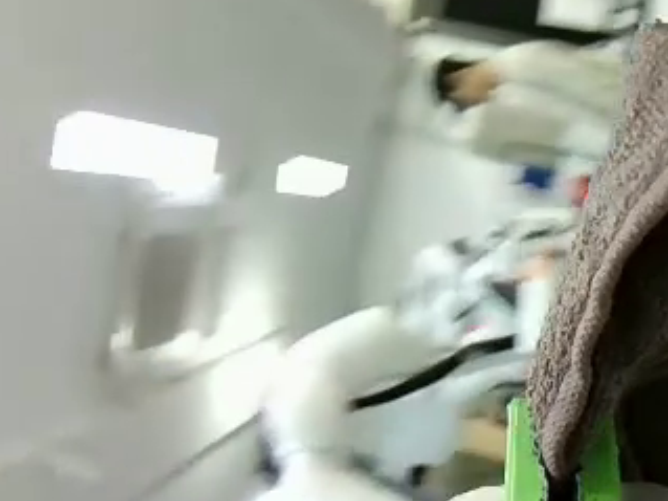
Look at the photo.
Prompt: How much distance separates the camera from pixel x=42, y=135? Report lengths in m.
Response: 2.352 meters

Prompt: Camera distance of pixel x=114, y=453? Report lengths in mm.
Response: 3085 millimeters

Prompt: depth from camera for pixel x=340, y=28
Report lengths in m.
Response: 4.812 meters

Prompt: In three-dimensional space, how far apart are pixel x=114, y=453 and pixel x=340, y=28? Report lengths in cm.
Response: 302.7 centimeters

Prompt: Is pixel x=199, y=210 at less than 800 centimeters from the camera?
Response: yep

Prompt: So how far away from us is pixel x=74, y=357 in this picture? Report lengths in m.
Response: 2.722 meters

